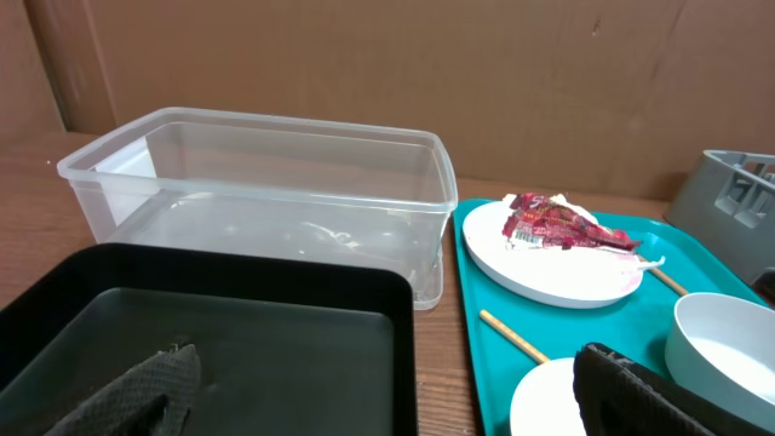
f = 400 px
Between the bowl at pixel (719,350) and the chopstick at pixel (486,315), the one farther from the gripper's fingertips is the bowl.
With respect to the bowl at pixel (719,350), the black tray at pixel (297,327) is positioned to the left in the frame.
